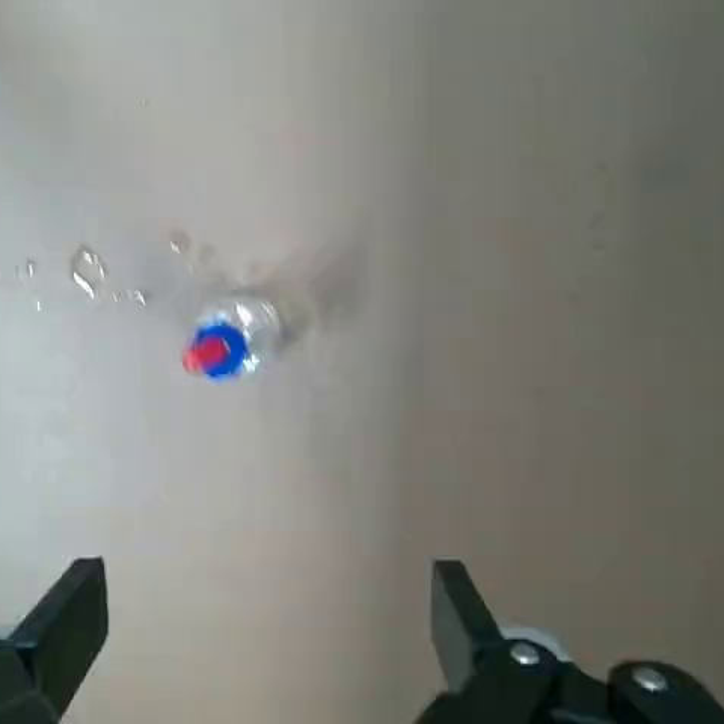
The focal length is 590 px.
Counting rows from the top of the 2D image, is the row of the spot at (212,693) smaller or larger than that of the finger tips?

Larger.

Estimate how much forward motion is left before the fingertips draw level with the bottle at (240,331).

0.227 m.

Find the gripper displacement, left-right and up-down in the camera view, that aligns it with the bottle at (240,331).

Left by 0.034 m, up by 0.050 m.

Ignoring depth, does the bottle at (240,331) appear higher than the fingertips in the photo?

Yes.

